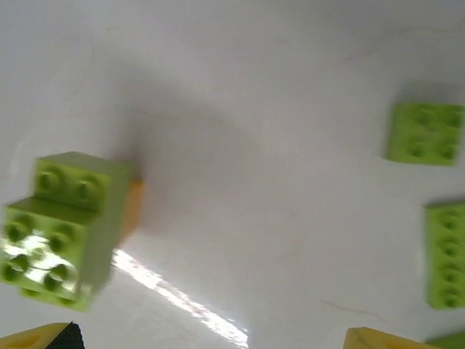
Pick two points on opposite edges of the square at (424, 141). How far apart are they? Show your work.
Physical span ≈ 3.1 cm
Edge pixels: (422, 163), (428, 103)
Span in pixels = √((428 - 422)² + (163 - 103)²) = 60 px
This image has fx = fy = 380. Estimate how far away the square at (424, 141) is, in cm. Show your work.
Depth = focal length × physical span / span in pixels = 380 × 3.1 / 60 = 19.6 cm
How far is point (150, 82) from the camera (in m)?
0.218
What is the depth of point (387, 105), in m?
0.211
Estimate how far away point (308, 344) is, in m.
0.249
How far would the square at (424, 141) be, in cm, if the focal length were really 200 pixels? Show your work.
Depth = focal length × physical span / span in pixels = 200 × 3.1 / 60 = 10.3 cm
